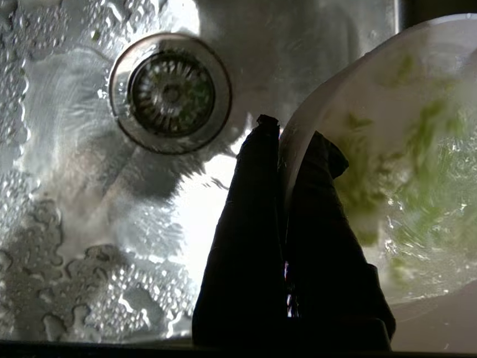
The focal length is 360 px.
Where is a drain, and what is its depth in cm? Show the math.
Pixel: (169, 87)
Edge pixels: (110, 93), (229, 93)
Span in the image = 229 - 110 = 119 px
Real span ~ 11.8 cm
Depth = focal length * real span / span in the image = 360 * 11.8 / 119 = 35.7 cm
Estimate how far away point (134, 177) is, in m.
0.378
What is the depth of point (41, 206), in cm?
37.4
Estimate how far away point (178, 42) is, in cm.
34.9
